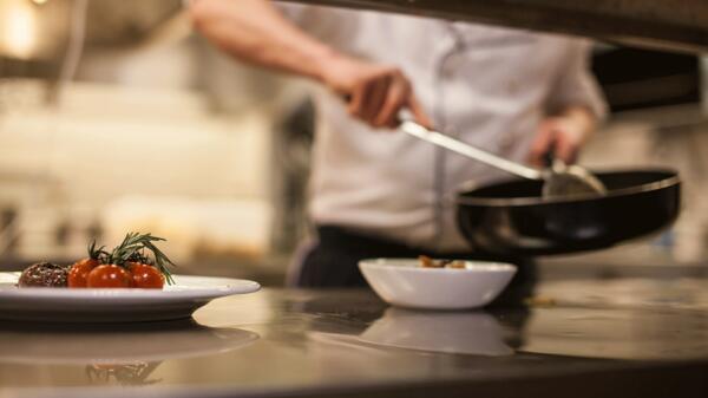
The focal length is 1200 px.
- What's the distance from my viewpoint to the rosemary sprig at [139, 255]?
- around 116.5 cm
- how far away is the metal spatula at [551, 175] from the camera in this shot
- around 153.6 cm
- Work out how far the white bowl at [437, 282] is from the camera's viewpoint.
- around 124.6 cm
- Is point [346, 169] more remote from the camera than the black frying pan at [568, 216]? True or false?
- true
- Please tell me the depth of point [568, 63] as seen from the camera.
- around 200.0 cm
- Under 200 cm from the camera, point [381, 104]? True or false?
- true
